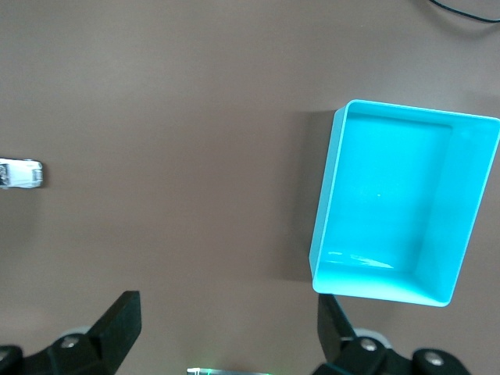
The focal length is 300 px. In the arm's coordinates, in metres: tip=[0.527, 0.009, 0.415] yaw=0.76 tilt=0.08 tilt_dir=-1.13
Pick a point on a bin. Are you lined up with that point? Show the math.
Bin: at (324, 227)
Spot straight below the gripper: (249, 178)
Error right in the picture ≈ 0.123 m
Error up in the picture ≈ -0.066 m
Picture right, in the arm's axes = (cos(yaw), sin(yaw)) = (cos(0.76), sin(0.76)) = (0.725, 0.689)
Picture up, in the arm's axes = (-sin(yaw), cos(yaw)) = (-0.689, 0.725)
Move = error right * picture right + error up * picture up = 0.123 * (0.725, 0.689) + (-0.066) * (-0.689, 0.725) = (0.135, 0.037) m
Target = tip + move = (0.527, 0.009) + (0.135, 0.037) = (0.662, 0.046) m
Distance to move = sqrt(0.135^2 + 0.037^2) = 0.140 m
Lined up (within 0.02 m)? 0.140 >= 0.02, so no
